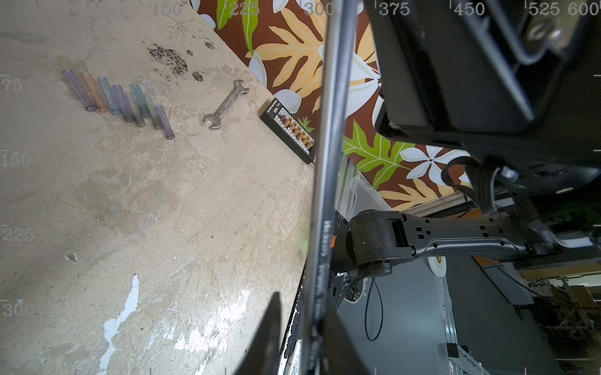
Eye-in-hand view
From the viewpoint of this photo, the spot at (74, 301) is seven inches away.
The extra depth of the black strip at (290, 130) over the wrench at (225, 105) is three inches.
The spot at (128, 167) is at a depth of ten inches.
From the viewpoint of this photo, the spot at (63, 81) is nine inches away.
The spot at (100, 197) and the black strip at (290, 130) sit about thirteen inches from each other.
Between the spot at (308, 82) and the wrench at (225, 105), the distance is nine inches.
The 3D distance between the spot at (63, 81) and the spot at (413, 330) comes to twenty-nine inches.
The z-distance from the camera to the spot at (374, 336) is sixteen inches.
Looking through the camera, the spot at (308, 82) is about twenty-one inches away.
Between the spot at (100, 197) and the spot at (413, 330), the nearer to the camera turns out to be the spot at (100, 197).
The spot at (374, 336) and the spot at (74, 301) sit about eighteen inches from each other.
